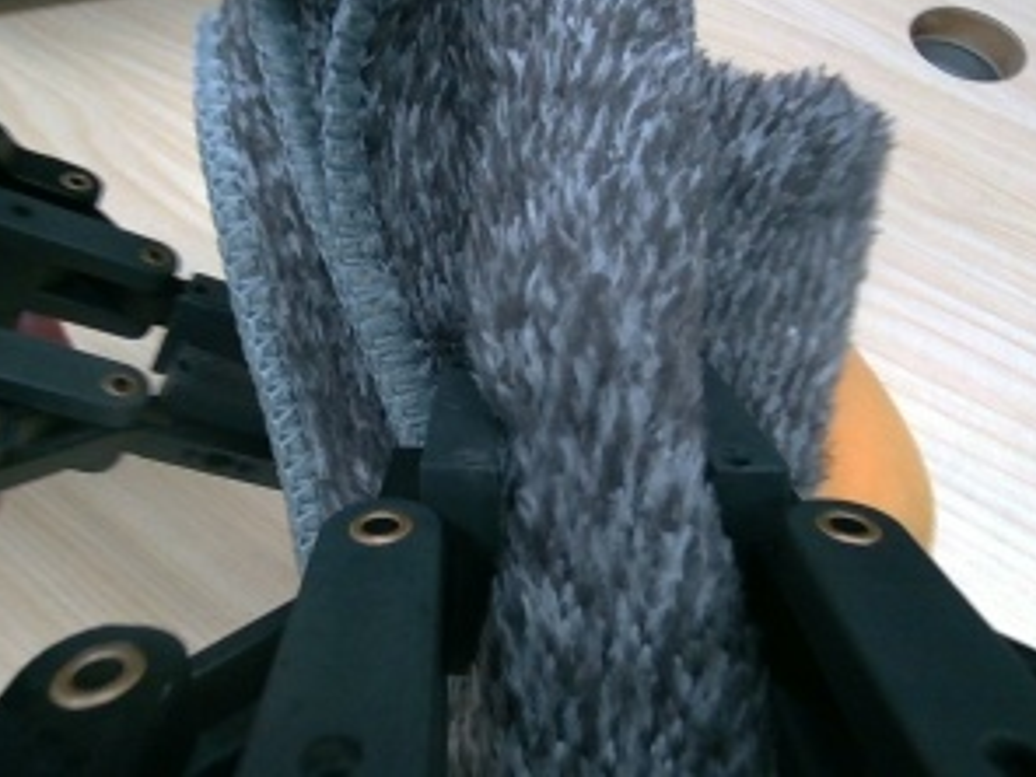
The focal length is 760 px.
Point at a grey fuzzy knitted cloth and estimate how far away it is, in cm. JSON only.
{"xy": [519, 190], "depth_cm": 8.5}
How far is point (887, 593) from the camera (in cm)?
6.2
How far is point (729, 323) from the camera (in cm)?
11.9
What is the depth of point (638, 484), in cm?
7.4
